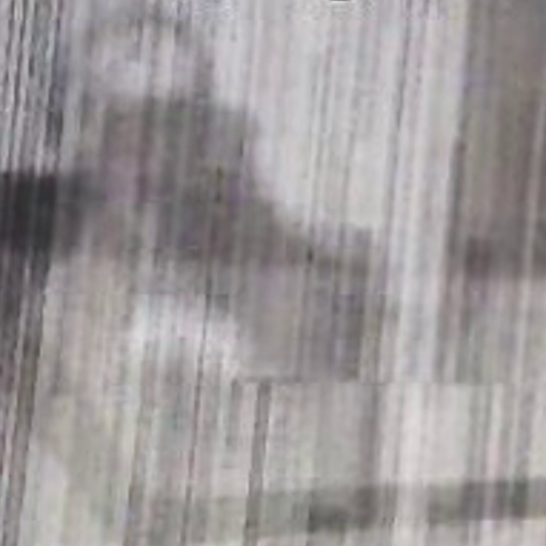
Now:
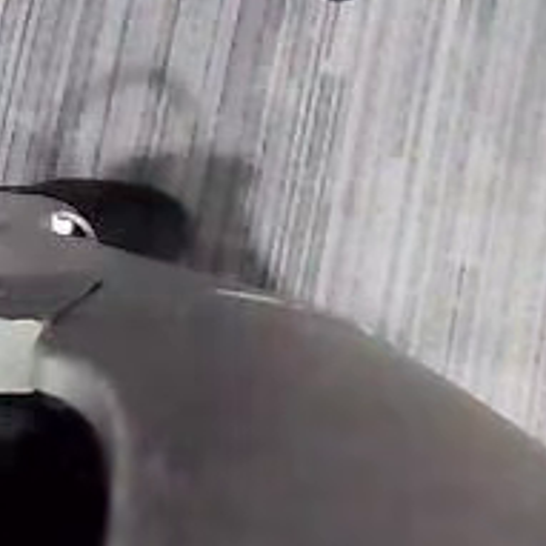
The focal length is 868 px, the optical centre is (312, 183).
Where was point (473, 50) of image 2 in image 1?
out of view
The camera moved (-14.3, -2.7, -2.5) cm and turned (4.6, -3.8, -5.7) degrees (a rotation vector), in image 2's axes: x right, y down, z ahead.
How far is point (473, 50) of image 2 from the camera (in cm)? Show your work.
Same point in image 1: out of view, so can't triangulate
Depth ≈ 68.2 cm
